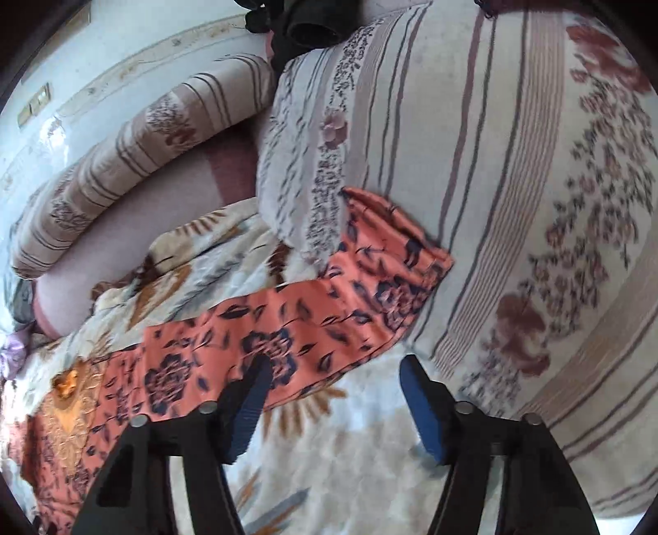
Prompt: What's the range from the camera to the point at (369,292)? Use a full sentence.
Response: In camera coordinates, the point at (369,292) has a depth of 24 centimeters.

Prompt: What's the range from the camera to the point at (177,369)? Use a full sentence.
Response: In camera coordinates, the point at (177,369) has a depth of 24 centimeters.

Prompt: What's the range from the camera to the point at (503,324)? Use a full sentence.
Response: In camera coordinates, the point at (503,324) has a depth of 15 centimeters.

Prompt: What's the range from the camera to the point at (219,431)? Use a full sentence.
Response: In camera coordinates, the point at (219,431) has a depth of 7 centimeters.

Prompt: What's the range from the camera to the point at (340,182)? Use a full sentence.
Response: In camera coordinates, the point at (340,182) has a depth of 25 centimeters.

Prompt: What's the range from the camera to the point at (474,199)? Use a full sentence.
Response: In camera coordinates, the point at (474,199) has a depth of 14 centimeters.

